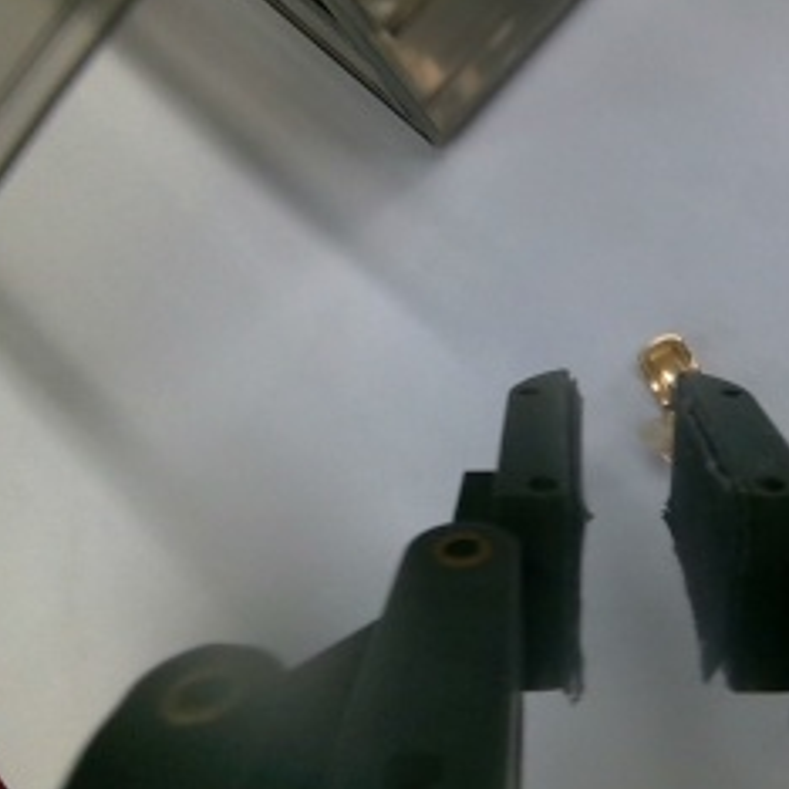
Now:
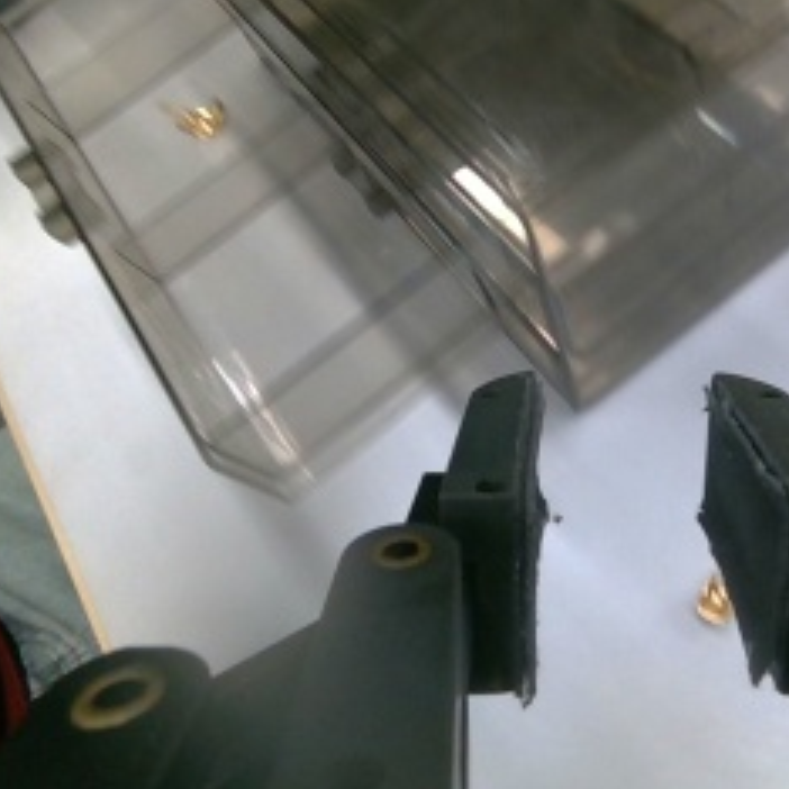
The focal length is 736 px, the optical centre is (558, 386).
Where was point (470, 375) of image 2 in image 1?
[273, 117]
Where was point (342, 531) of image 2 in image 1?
[133, 382]
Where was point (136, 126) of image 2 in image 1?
out of view
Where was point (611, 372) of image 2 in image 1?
[476, 65]
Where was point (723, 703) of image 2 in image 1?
hidden
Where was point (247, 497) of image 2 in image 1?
out of view
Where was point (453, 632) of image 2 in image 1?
on the gripper
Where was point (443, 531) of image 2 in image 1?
on the gripper
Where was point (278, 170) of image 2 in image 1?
out of view
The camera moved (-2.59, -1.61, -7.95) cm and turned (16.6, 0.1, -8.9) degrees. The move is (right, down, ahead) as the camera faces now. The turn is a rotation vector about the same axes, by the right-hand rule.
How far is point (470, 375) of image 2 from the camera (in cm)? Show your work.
In image 1: (273, 117)
Lens distortion: small
Without the rotation = (273, 117) rotated by (-16.6, -0.1, 8.9) degrees = (317, 303)
Shift in x = 317 - 470 = -153 px
Pixels from centre = 317 - 558 = -241 px
Depth = (focal length * move right - pixels from centre * move ahead) / shift = (736 * (-2.59) - (-241) * (-7.95)) / (-153) = (-1906.24 - 1915.95) / (-153) = -3822.19 / (-153) = 25.0 cm
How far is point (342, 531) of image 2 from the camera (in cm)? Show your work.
In image 1: (133, 382)
Lens distortion: small
Without the rotation = (133, 382) rotated by (-16.6, -0.1, 8.9) degrees = (108, 531)
Shift in x = 108 - 342 = -234 px
Pixels from centre = 108 - 558 = -450 px
Depth = (focal length * move right - pixels from centre * move ahead) / shift = (736 * (-2.59) - (-450) * (-7.95)) / (-234) = (-1906.24 - 3577.5) / (-234) = -5483.74 / (-234) = 23.4 cm
